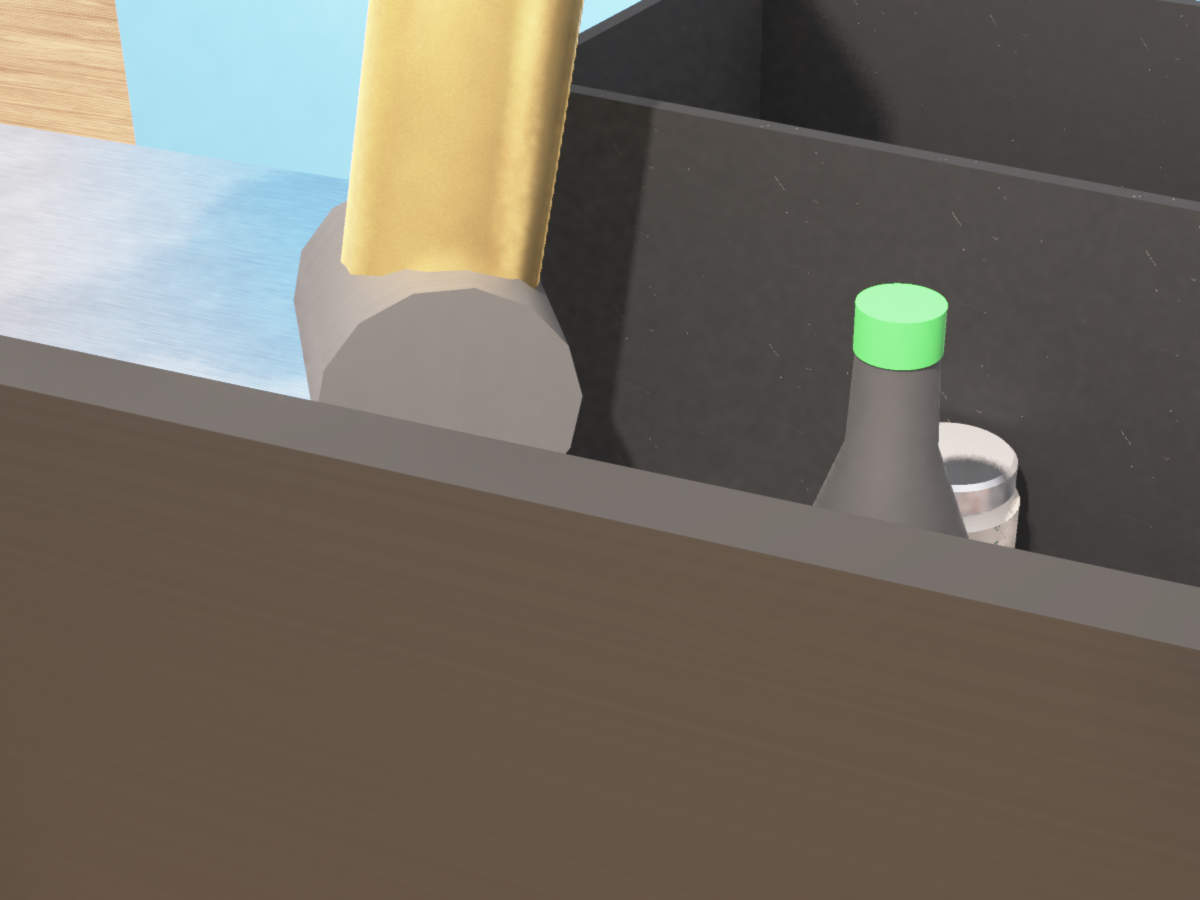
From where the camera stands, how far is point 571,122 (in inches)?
33.54

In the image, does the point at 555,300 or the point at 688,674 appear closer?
the point at 688,674

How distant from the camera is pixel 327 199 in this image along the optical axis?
1312 mm

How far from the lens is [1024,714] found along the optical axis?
360mm

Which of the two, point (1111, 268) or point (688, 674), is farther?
point (1111, 268)

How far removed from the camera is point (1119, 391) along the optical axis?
771mm

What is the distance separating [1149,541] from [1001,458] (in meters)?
0.073

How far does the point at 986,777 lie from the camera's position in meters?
0.371

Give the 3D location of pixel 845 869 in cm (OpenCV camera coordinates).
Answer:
(5.1, 8.7, 39.7)

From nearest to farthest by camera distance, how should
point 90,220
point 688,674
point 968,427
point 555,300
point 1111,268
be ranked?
point 688,674 → point 1111,268 → point 968,427 → point 555,300 → point 90,220

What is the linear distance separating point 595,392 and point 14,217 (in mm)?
561

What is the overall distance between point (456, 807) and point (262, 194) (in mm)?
943

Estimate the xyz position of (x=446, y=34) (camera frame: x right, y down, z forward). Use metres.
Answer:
(-0.055, -0.150, 0.693)

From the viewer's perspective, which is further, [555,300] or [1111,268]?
[555,300]

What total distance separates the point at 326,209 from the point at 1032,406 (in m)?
0.637

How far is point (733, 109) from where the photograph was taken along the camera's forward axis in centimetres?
106.2

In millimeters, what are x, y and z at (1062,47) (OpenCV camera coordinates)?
(237, -206, 983)

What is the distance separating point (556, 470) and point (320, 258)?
422 mm

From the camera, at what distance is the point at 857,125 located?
3.490ft

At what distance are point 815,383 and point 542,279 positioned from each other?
143mm

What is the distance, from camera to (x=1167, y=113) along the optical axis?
97.0 cm

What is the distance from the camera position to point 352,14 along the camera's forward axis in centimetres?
158.4

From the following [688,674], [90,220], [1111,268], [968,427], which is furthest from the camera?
[90,220]
